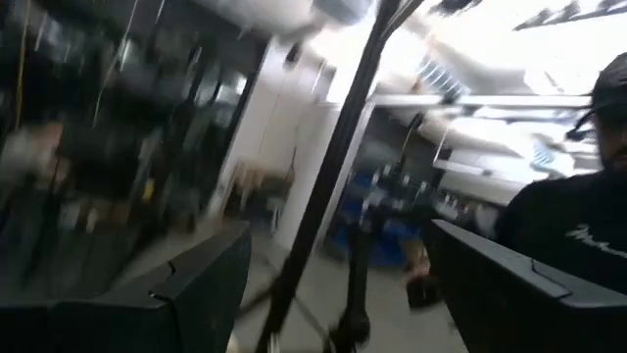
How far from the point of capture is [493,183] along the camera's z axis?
4656 millimetres

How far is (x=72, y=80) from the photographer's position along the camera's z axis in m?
3.54

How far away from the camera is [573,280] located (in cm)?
6.5

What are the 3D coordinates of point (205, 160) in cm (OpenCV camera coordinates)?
(-154.9, -27.2, 445.6)

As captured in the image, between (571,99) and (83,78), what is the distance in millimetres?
5031

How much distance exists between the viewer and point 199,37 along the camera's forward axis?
4156 mm

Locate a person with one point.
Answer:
[568, 226]

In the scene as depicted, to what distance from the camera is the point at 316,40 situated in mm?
4323

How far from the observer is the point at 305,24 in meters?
4.07

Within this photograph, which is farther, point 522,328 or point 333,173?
point 333,173

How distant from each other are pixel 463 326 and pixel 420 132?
17.528ft

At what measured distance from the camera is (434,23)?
9.863ft

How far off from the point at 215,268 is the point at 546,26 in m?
2.70

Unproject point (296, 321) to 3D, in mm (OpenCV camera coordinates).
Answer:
(-176, 1300, 2909)

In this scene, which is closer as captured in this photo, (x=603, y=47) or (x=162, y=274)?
(x=162, y=274)

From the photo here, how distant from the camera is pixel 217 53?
4285 millimetres

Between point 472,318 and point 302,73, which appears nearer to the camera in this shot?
point 472,318

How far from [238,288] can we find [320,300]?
141.43 inches
